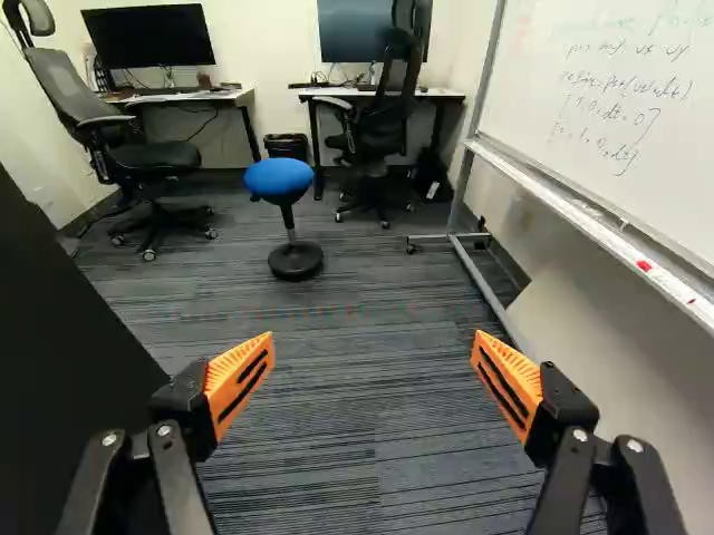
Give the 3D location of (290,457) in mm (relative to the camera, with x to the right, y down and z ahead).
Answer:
(-249, 579, 852)

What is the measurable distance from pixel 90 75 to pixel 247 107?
3.871 feet

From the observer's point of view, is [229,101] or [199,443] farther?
[229,101]

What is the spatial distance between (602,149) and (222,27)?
265.3cm

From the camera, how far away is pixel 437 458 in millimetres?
854

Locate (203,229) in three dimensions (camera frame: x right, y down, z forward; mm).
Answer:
(-1115, -343, 1798)

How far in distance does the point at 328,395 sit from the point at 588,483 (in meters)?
1.021

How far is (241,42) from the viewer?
6.630 ft

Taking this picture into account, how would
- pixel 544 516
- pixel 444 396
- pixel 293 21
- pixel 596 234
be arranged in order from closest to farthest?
pixel 544 516 → pixel 596 234 → pixel 444 396 → pixel 293 21

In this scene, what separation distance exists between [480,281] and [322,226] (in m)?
1.171

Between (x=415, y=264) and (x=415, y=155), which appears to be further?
(x=415, y=155)

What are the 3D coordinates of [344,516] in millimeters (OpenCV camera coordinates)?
(-66, 677, 742)

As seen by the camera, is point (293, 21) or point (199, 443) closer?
point (199, 443)

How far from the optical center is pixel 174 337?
120.6 cm

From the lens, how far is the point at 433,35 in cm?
208.5

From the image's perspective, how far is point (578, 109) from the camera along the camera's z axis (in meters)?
0.727

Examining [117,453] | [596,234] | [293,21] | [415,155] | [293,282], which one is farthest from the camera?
[415,155]

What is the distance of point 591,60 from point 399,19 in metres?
1.108

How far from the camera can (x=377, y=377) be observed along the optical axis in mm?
1067

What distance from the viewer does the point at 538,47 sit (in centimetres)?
87.0

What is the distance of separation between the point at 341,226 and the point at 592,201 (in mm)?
1519

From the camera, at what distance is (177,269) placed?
158.2 centimetres

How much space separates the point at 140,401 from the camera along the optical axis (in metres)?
0.595
